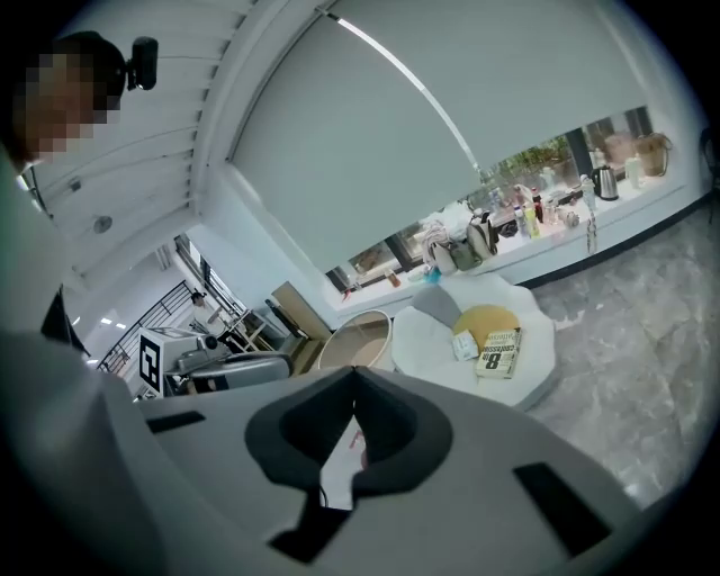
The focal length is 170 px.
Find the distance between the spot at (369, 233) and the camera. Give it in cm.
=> Roughly 142.2 centimetres.
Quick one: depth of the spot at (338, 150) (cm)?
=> I'd say 108.9 centimetres.
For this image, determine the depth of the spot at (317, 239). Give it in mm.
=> Somewhere near 1673 millimetres.
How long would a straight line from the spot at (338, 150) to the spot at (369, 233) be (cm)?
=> 71.7 centimetres
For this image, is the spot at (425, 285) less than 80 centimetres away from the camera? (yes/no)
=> no
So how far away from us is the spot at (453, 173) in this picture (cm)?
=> It's roughly 90.8 centimetres from the lens.
